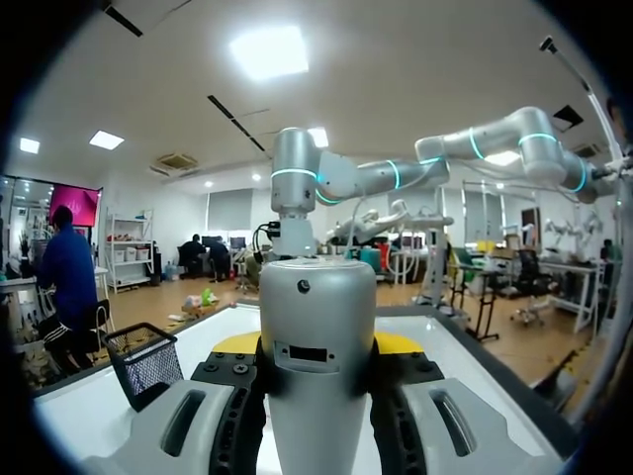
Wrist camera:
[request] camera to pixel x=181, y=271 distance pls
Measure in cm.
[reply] 455.8
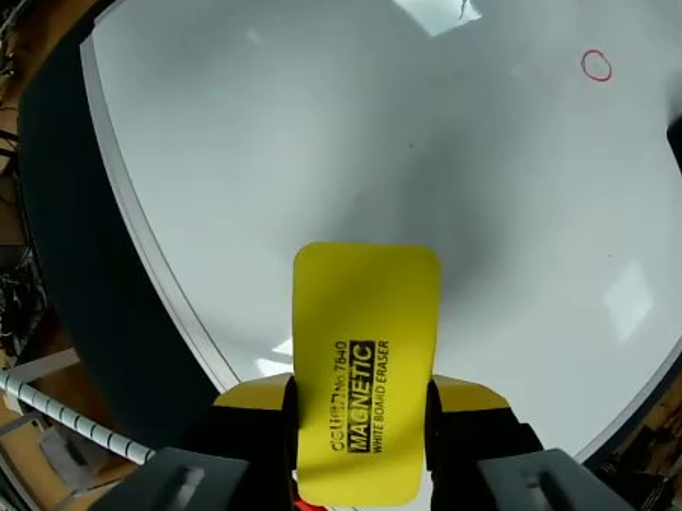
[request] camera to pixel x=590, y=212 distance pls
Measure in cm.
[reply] 16.2
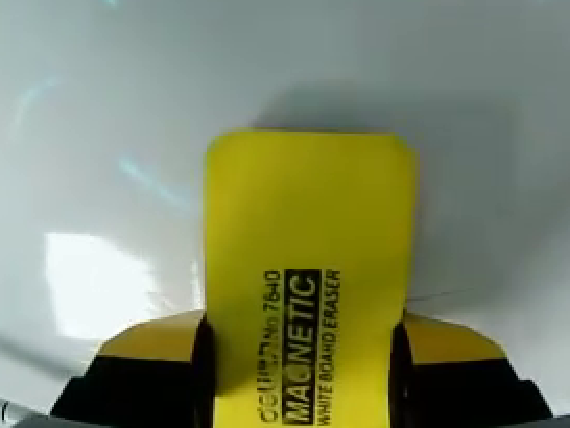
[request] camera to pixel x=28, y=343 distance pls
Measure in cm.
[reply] 13.8
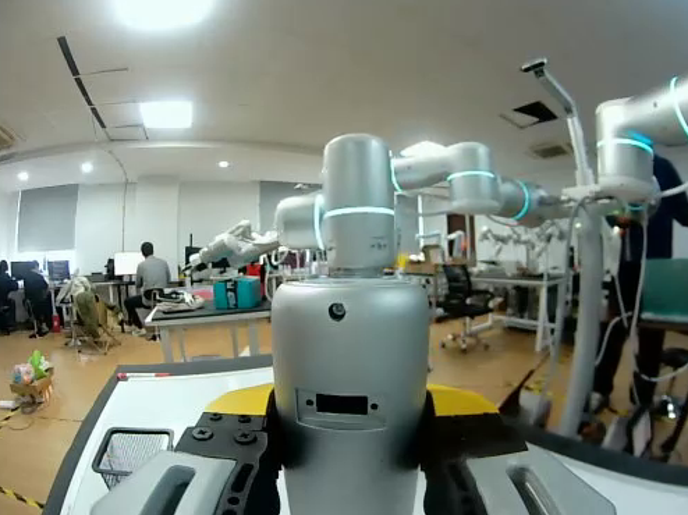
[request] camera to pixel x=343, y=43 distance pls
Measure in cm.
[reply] 185.8
